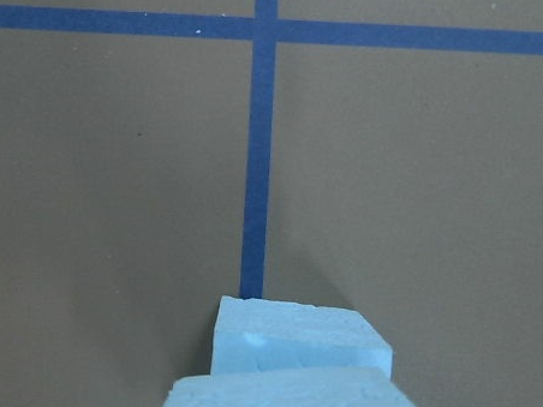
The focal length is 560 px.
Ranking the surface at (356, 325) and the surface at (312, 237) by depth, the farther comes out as the surface at (312, 237).
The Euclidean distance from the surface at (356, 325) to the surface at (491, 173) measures 94 mm.
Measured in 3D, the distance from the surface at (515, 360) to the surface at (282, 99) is 151 mm.
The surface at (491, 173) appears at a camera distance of 246 mm.
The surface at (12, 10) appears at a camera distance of 233 mm.
